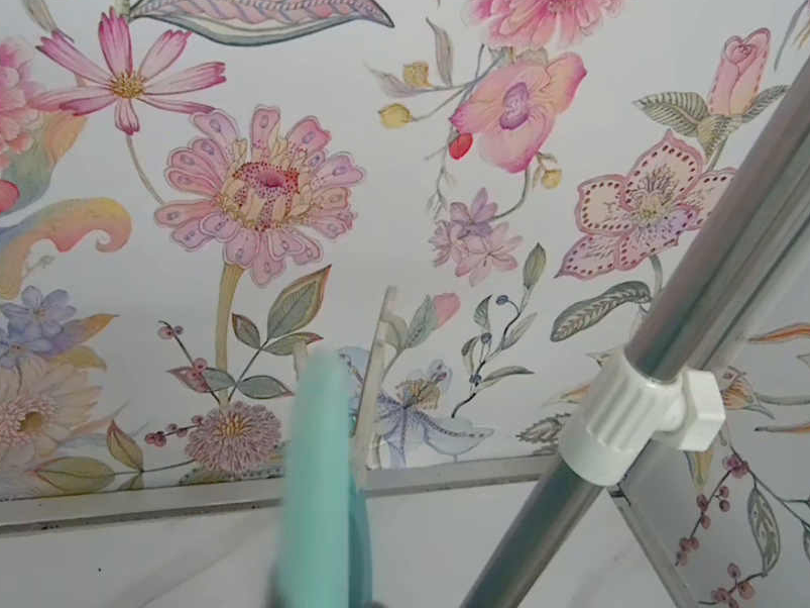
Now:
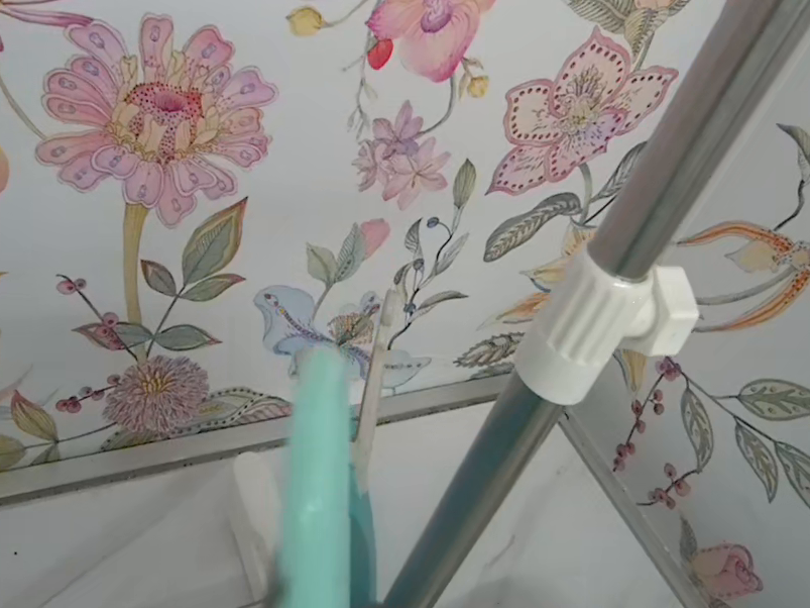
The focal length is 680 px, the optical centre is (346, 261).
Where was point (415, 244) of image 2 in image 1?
[483, 319]
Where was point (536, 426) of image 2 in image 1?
[575, 504]
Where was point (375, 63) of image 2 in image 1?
[455, 153]
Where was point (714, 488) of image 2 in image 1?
[779, 594]
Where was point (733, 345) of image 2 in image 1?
[803, 449]
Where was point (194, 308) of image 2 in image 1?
[274, 361]
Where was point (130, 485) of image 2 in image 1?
[203, 519]
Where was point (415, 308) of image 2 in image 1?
[480, 380]
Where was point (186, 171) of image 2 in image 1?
[279, 238]
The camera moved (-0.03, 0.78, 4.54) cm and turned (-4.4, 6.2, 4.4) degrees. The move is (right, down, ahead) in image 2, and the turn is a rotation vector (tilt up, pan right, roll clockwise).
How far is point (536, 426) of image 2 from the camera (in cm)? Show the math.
Match in image 1: (575, 504)
Lens distortion: small, but non-square pixels can throw off triangulation
Depth by eye ≈ 24.2 cm
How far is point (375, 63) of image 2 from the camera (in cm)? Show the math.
Match in image 1: (455, 153)
Lens distortion: small, but non-square pixels can throw off triangulation
Depth by eye ≈ 47.0 cm
